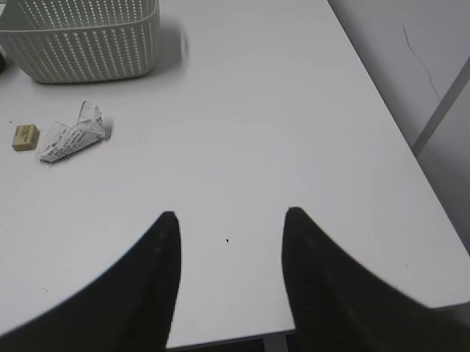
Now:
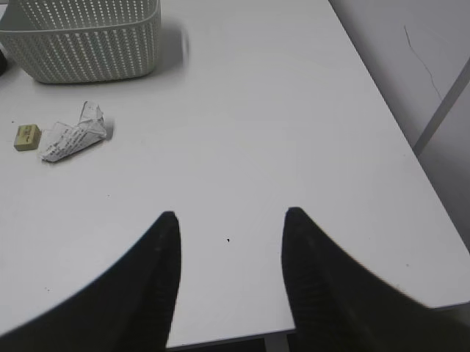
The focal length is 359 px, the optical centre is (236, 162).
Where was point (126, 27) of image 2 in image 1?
[125, 27]
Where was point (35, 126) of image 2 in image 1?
[33, 126]
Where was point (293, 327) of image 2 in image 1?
[293, 327]
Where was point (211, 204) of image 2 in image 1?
[211, 204]
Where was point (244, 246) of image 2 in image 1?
[244, 247]
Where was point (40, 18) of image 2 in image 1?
[38, 18]
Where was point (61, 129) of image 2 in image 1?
[59, 129]
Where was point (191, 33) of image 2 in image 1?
[190, 33]
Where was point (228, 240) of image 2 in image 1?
[226, 240]
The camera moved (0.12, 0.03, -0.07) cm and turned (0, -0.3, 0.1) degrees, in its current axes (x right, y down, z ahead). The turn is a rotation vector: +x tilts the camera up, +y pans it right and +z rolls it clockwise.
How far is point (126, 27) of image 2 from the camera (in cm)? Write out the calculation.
In image 1: (125, 27)
Lens distortion: small
Without the rotation = (125, 27) rotated by (0, 0.3, -0.1) degrees = (127, 27)
Disparity in x = 127 − 126 = 1 px, too small to triangulate
Depth ≈ 43.2 cm
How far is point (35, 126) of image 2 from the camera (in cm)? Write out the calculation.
In image 1: (33, 126)
Lens distortion: small
Without the rotation = (33, 126) rotated by (0, 0.3, -0.1) degrees = (35, 126)
Disparity in x = 35 − 35 = 0 px, too small to triangulate
Depth ≈ 43.5 cm
